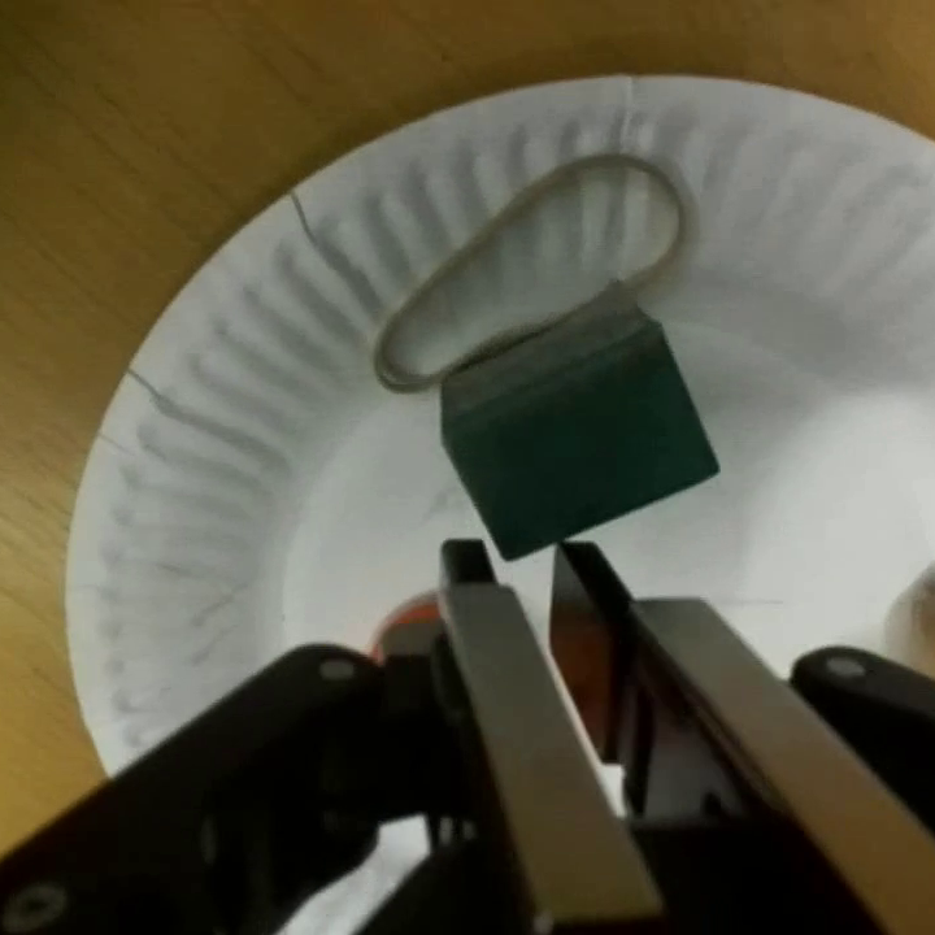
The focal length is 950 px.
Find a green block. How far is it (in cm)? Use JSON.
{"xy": [569, 417], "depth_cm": 14.5}
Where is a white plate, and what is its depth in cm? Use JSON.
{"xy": [926, 378], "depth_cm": 18.3}
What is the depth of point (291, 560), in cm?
20.6
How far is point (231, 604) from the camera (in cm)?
20.8
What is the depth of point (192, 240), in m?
0.19
